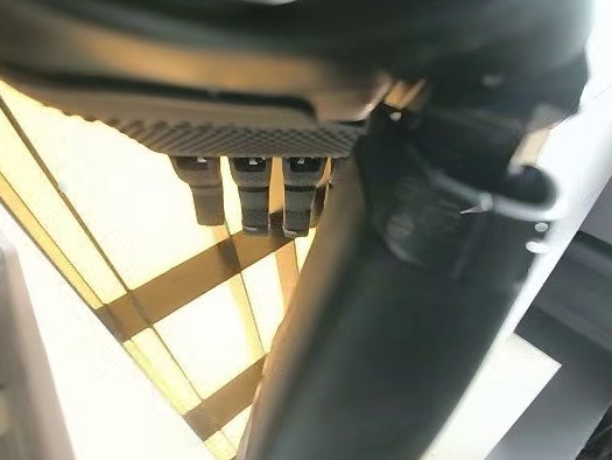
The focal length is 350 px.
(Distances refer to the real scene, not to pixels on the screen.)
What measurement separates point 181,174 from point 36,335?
32.1 cm

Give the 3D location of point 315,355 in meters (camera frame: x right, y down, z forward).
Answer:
(0.002, 0.022, 0.062)

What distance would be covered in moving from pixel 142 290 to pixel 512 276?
2.726ft

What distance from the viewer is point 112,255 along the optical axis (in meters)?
0.663

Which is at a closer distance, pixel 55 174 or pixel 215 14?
pixel 215 14

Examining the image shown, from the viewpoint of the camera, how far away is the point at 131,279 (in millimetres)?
721

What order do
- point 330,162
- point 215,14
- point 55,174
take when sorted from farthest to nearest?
point 55,174
point 330,162
point 215,14

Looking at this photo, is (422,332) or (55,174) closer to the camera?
(422,332)

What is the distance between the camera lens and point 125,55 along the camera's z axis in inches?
2.06

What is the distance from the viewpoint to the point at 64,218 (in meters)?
0.572

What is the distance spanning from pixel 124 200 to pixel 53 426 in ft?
1.422

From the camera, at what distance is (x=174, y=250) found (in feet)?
2.498

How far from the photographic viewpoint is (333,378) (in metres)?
0.061

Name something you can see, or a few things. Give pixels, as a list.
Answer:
- lit yellow panel (119, 225)

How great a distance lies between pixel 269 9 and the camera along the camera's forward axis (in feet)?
0.154

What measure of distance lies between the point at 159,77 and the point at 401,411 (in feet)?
0.223

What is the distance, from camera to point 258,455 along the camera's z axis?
0.075m

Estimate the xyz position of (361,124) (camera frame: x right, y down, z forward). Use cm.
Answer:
(0.9, -1.8, 6.3)
